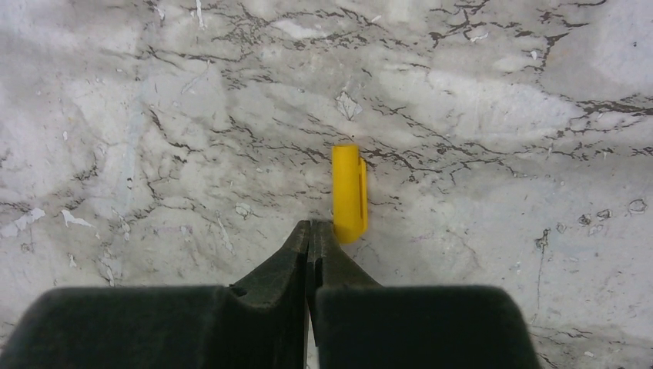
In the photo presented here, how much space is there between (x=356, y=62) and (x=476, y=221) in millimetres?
83

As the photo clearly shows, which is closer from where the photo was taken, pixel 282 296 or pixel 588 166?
pixel 282 296

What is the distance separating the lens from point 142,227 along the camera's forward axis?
0.17 m

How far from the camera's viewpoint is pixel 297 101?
0.469 ft

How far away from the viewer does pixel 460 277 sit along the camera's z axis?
148 millimetres

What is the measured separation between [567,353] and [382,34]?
0.527 feet

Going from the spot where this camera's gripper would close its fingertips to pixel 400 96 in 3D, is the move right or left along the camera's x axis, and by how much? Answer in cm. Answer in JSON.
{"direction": "right", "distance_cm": 3.6}

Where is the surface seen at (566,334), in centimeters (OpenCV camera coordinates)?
(10.5, 6.5, 14.6)

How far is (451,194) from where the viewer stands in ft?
0.46

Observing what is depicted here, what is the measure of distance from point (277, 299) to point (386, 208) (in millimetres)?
89

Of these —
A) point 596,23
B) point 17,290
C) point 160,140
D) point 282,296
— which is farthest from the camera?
point 17,290

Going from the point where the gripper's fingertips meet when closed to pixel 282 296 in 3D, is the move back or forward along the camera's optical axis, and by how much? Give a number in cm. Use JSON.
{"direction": "back", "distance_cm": 7.9}

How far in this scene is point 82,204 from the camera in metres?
0.17

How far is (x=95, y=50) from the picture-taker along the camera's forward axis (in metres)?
0.15

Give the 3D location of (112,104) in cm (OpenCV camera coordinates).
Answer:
(-10.3, -4.0, 15.8)

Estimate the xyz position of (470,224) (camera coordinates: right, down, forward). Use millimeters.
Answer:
(61, 16, 142)

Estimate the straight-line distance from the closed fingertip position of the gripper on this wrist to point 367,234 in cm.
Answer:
2.4

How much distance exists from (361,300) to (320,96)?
0.388 feet

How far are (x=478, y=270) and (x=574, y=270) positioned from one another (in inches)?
1.50

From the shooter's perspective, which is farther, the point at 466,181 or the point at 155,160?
the point at 155,160

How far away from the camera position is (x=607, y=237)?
134 millimetres

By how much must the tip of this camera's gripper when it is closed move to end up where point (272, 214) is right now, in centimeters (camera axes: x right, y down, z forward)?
(-1.9, -0.5, 0.7)

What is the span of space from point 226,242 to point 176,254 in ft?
0.10

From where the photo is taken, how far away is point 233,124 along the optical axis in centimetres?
15.0

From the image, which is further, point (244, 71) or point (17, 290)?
point (17, 290)

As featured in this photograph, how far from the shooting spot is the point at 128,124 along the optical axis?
0.520ft

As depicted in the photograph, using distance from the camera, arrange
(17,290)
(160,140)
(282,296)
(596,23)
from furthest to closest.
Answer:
(17,290)
(160,140)
(596,23)
(282,296)
